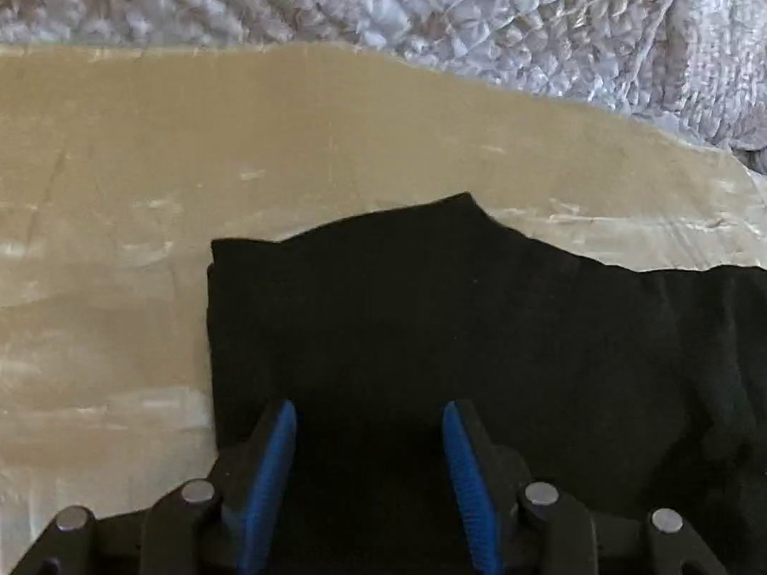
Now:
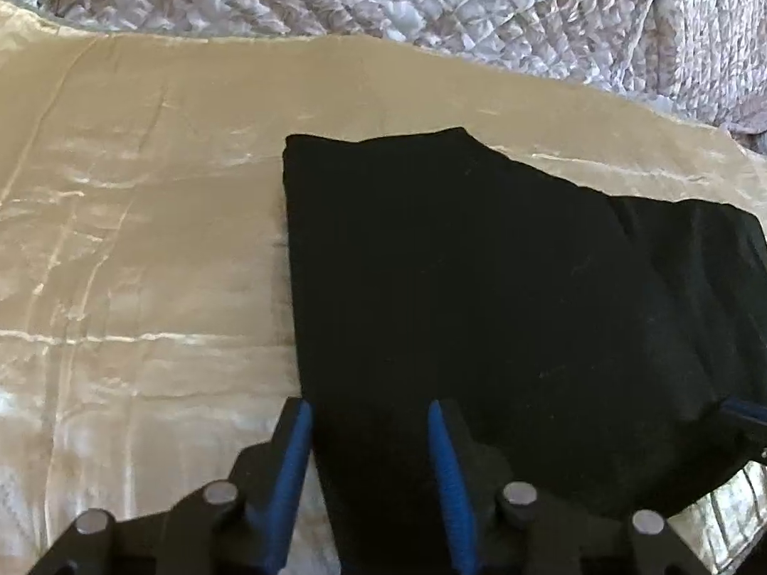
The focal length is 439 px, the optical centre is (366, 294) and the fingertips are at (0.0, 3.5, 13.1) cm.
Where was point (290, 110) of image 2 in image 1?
[231, 164]
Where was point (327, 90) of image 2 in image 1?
[284, 127]
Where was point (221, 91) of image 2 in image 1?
[143, 132]
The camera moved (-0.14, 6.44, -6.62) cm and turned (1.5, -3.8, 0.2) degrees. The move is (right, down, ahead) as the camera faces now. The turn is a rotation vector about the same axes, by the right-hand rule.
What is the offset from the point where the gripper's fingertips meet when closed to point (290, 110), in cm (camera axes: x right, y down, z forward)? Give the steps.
Match in image 1: (231, 164)
Lens distortion: too large to triangulate
Depth ≈ 26.9 cm
Right of the camera ≈ -5.0 cm
Down from the camera ≈ -12.2 cm
Offset = (right, down, depth) - fingertips = (-5.0, -12.2, 26.9) - (0.0, 3.5, 13.1) = (-5.0, -15.7, 13.8) cm
Is that point where the fingertips would close? no
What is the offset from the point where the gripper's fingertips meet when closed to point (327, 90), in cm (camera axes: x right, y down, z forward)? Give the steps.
Match in image 1: (284, 127)
Lens distortion: too large to triangulate
Depth ≈ 29.4 cm
Right of the camera ≈ -2.8 cm
Down from the camera ≈ -14.9 cm
Offset = (right, down, depth) - fingertips = (-2.8, -14.9, 29.4) - (0.0, 3.5, 13.1) = (-2.8, -18.4, 16.3) cm
Is that point where the fingertips would close? no
